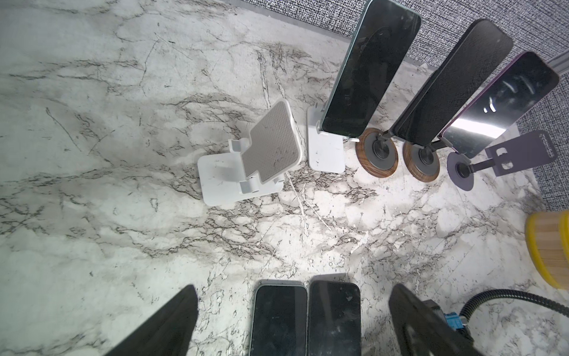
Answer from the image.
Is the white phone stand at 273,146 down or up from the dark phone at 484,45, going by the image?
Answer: down
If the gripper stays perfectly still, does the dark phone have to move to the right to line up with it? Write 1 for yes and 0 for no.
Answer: 0
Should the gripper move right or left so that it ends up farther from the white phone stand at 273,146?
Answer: right
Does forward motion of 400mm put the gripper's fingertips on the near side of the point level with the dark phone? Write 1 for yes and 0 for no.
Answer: 0
